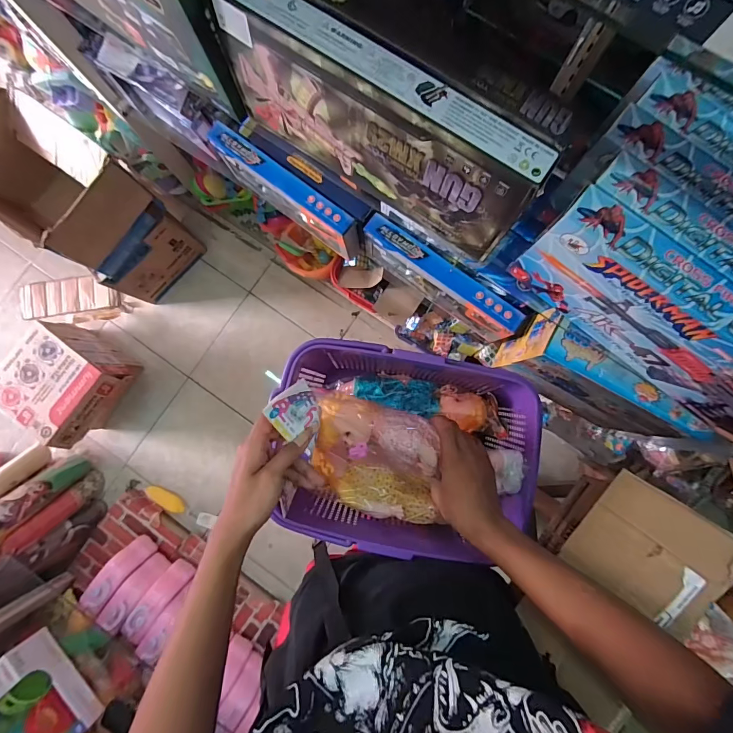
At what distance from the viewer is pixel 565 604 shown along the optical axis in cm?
41.5

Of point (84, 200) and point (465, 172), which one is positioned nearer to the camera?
point (465, 172)

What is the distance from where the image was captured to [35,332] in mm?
1159

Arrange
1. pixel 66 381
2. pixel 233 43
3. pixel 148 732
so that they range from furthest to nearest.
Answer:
pixel 66 381 > pixel 233 43 > pixel 148 732

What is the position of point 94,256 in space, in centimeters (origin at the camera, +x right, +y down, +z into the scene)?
(-74.0, -30.2, 104.9)

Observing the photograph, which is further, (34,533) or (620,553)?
(34,533)

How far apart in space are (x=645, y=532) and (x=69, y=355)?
1418 mm

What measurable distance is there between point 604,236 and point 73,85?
4.884 ft

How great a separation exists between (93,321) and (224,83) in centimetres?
118.7

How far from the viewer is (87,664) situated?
1.188m

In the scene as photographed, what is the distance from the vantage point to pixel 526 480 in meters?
0.582

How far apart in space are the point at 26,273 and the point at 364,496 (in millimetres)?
1575

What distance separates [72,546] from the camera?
4.314 ft

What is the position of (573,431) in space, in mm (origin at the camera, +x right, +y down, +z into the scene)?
(703, 215, 1334)

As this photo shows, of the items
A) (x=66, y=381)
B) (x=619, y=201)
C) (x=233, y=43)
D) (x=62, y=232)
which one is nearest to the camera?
(x=619, y=201)

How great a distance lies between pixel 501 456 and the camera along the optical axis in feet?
1.940

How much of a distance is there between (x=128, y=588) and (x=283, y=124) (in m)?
1.343

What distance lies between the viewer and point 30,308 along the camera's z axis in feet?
4.721

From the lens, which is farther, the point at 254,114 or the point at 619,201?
the point at 254,114

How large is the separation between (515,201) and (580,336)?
27.8cm

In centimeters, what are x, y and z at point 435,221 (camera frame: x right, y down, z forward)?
(10.0, -21.2, 55.5)

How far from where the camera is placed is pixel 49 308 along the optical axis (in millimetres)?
1448

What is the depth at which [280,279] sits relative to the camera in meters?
1.482
